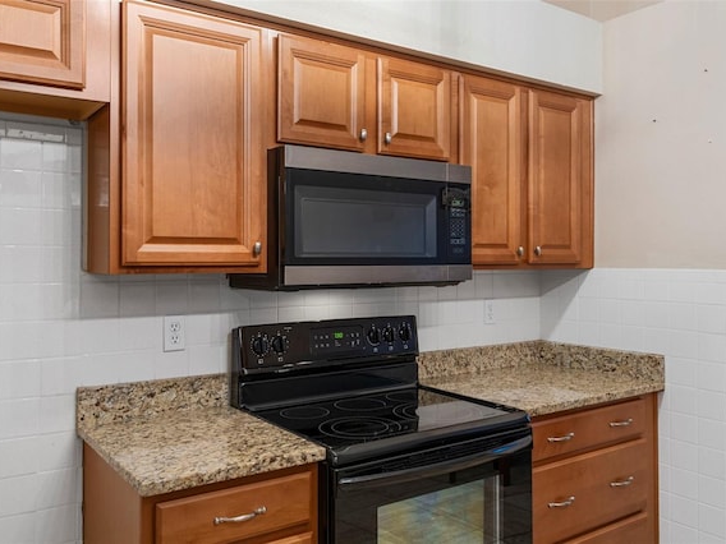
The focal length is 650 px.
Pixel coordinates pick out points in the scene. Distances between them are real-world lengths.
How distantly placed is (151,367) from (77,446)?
305 millimetres

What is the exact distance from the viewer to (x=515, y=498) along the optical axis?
2032 millimetres

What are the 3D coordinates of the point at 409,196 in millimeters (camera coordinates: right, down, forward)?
(155, -253, 2147)

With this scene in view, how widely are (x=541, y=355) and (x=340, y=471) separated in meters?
1.62

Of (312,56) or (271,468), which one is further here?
(312,56)

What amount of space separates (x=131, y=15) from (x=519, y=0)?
4.87 ft

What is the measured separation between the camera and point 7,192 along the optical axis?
5.94 ft

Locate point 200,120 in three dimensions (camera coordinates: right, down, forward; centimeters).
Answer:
(-46, -43, 182)

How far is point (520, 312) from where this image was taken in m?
2.98

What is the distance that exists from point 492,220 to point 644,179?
0.69 m

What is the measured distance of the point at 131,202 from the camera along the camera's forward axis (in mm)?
1724

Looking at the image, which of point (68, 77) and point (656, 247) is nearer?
point (68, 77)

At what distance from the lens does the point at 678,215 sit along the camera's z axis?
8.19 ft

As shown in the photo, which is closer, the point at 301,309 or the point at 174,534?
the point at 174,534

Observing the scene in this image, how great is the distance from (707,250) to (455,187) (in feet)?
3.28

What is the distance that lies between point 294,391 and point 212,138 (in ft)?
2.91

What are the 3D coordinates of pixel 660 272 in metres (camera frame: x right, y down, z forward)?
(1.18, 0.00, 2.56)

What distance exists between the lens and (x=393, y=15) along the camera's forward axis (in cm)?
216

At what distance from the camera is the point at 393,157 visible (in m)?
2.13

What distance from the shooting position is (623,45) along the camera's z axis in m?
2.69

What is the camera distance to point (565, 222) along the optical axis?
2.70m

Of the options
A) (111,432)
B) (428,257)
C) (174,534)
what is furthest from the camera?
(428,257)

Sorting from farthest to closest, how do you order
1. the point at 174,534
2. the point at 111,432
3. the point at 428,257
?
the point at 428,257
the point at 111,432
the point at 174,534
